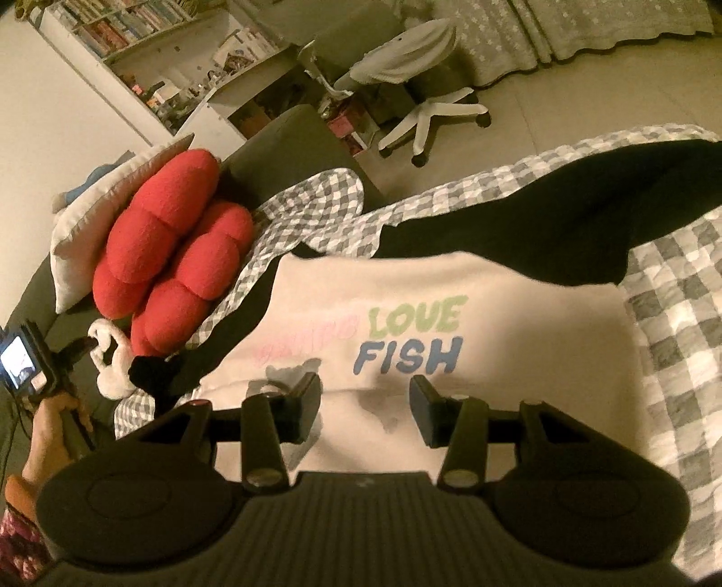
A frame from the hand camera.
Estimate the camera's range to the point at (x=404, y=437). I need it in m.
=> Measured from the camera, the point at (x=404, y=437) is 0.165 m away.
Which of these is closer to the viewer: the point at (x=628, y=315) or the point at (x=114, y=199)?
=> From the camera's viewpoint, the closer of the point at (x=628, y=315) and the point at (x=114, y=199) is the point at (x=628, y=315).
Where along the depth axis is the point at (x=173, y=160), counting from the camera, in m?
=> Looking through the camera, the point at (x=173, y=160) is about 0.495 m away.
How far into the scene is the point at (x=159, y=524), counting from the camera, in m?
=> Relative to the camera, the point at (x=159, y=524) sits at a depth of 0.038 m.
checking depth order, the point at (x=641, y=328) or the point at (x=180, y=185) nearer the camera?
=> In this photo, of the point at (x=641, y=328) and the point at (x=180, y=185), the one closer to the camera is the point at (x=641, y=328).
